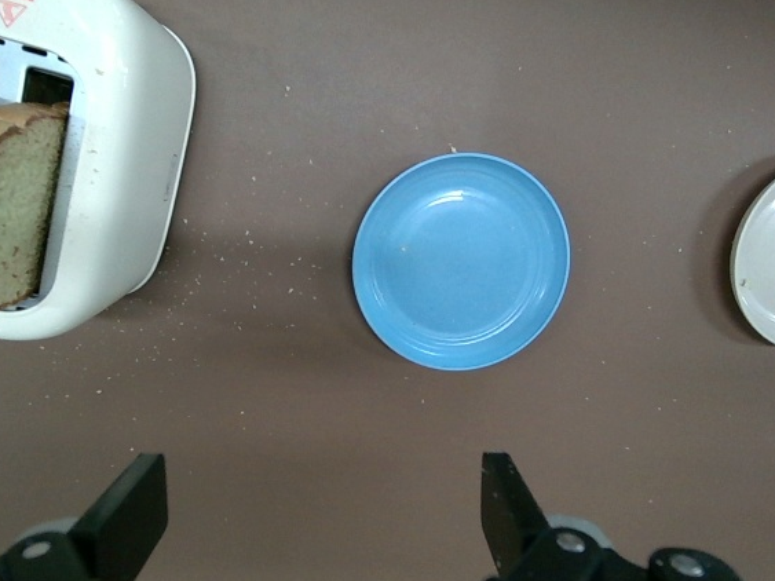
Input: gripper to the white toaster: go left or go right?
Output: left
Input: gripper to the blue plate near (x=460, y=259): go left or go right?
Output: right
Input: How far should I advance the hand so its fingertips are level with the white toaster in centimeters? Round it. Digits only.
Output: 13
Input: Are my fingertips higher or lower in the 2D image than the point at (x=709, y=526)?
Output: higher
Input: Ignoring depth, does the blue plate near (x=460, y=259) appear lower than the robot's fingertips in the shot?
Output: no
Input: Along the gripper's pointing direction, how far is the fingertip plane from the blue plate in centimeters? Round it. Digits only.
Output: 33
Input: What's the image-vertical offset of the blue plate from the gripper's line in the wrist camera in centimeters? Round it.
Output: 4 up
